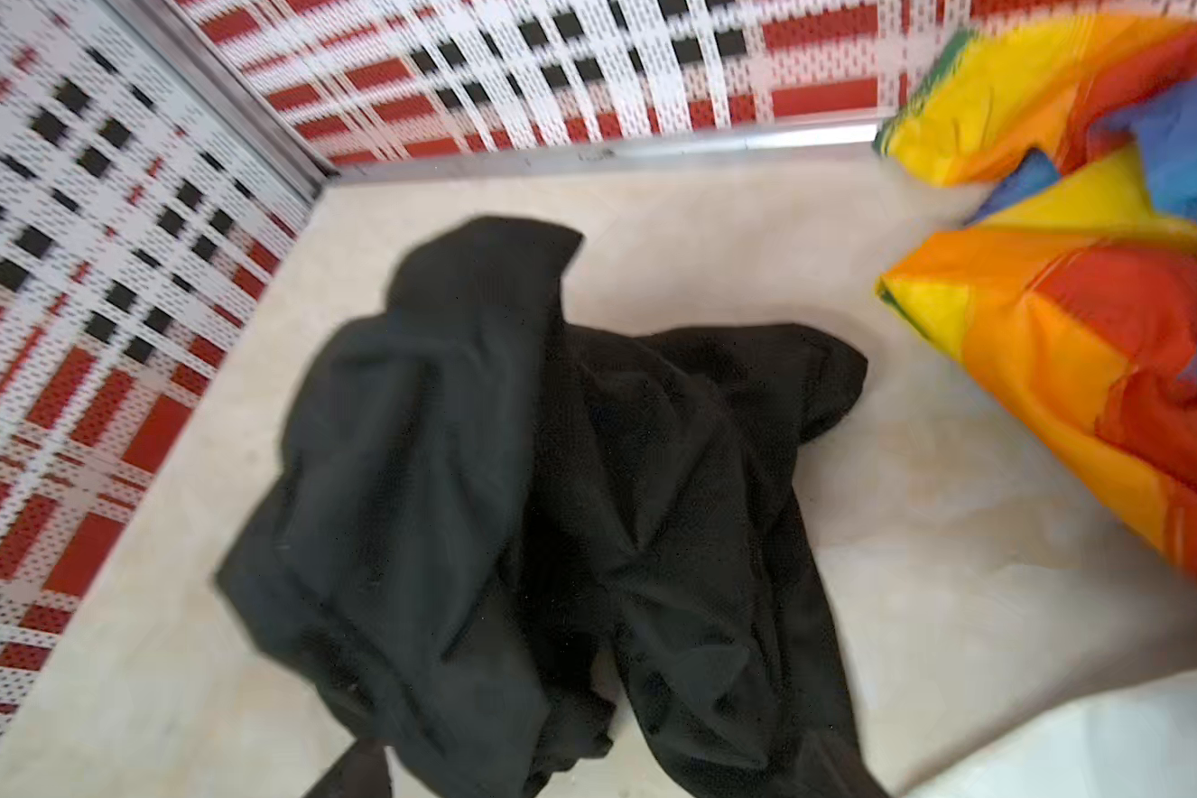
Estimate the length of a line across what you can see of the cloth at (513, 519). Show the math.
True span ≈ 22.0 cm
Opposite edges: (286, 426), (839, 652)
Span in the image = √((839 − 286)² + (652 − 426)²) = 597 px
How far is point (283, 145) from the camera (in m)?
0.62
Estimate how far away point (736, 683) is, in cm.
21.6
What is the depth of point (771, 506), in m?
0.26
